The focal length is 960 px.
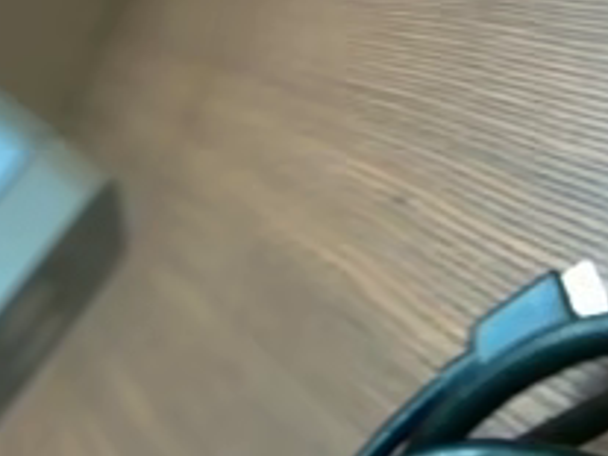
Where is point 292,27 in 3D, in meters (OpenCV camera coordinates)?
(-0.004, -0.078, 0.382)

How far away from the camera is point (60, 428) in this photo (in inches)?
16.82

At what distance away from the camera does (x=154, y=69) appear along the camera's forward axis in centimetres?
52.8

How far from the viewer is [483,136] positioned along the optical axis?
0.791 feet

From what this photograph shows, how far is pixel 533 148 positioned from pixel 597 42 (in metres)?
0.028

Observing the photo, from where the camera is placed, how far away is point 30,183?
0.121 metres

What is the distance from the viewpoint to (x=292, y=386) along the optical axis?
270 millimetres

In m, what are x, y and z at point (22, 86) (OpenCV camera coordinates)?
(-0.189, -0.094, 0.658)

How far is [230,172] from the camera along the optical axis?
376 millimetres

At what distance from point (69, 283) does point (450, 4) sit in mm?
183

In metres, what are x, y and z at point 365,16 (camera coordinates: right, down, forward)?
(0.021, -0.071, 0.328)

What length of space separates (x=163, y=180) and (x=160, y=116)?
5.6 cm

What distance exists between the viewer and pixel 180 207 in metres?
0.406

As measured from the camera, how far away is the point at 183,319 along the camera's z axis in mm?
355

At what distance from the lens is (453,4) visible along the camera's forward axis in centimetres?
28.0

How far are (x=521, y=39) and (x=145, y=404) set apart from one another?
19.6 cm

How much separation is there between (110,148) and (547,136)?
1.192 feet
